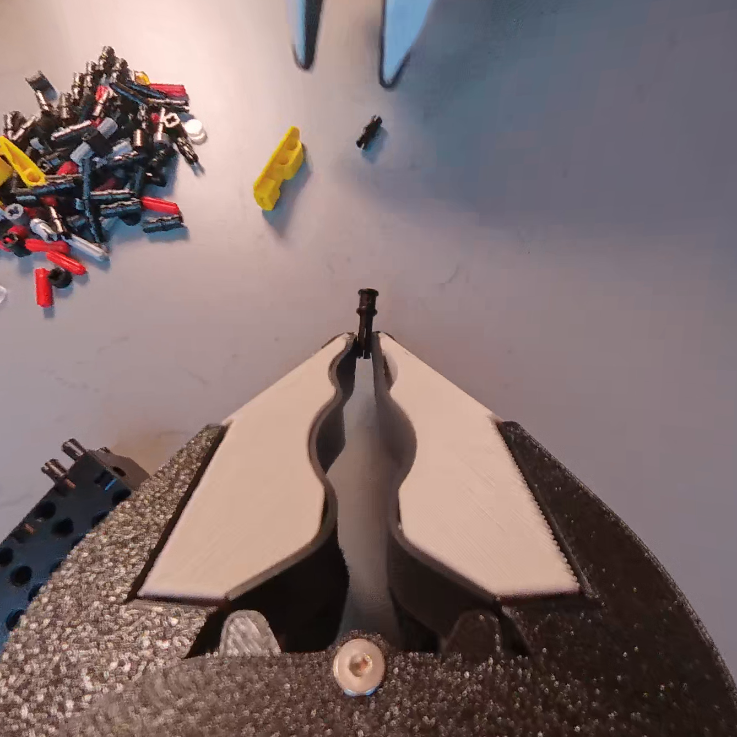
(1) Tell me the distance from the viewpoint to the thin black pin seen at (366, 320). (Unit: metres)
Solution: roughly 0.15 metres
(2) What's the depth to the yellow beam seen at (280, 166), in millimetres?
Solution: roughly 185 millimetres
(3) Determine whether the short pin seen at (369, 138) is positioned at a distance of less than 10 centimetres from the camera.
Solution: no
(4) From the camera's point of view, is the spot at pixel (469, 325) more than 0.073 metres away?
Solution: yes
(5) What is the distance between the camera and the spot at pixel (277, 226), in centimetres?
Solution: roughly 19 centimetres
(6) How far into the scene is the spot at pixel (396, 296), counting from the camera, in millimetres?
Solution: roughly 174 millimetres
